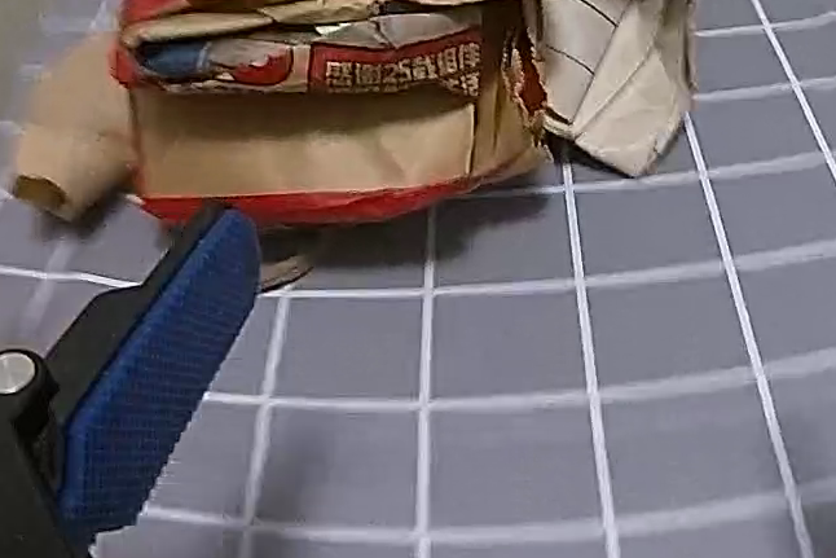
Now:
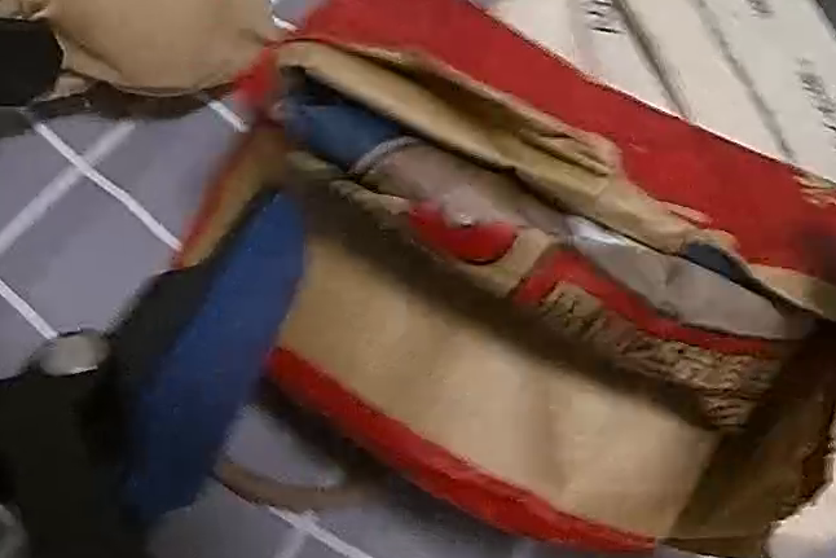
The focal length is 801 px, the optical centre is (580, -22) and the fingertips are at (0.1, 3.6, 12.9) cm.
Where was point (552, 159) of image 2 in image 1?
[287, 4]
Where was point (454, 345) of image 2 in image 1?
[304, 135]
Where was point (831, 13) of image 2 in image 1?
out of view
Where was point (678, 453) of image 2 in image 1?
[459, 123]
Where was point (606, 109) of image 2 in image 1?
out of view
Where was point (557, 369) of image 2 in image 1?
[364, 114]
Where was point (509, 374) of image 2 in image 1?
[341, 133]
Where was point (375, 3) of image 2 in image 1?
out of view
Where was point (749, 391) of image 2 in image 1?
[470, 67]
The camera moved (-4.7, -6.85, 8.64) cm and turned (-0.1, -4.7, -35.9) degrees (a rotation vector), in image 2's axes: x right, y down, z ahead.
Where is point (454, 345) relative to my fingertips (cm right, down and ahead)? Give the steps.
Same point in image 1: (304, 135)
Lens distortion: too large to triangulate
Depth by eye ≈ 11.2 cm
Right of the camera ≈ -1.9 cm
Down from the camera ≈ 5.6 cm
Offset = (right, down, depth) − fingertips = (-1.9, 5.6, 11.2) − (0.1, 3.6, 12.9) = (-2.0, 2.0, -1.7) cm
If I closed now, would that point be between the fingertips? maybe
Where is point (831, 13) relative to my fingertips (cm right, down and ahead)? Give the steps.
Same point in image 1: out of view, so can't triangulate
Depth by eye ≈ 19.5 cm
Right of the camera ≈ 6.3 cm
Down from the camera ≈ 0.9 cm
Offset = (right, down, depth) − fingertips = (6.3, 0.9, 19.5) − (0.1, 3.6, 12.9) = (6.2, -2.7, 6.6) cm
If I closed now, would that point be between the fingertips? no
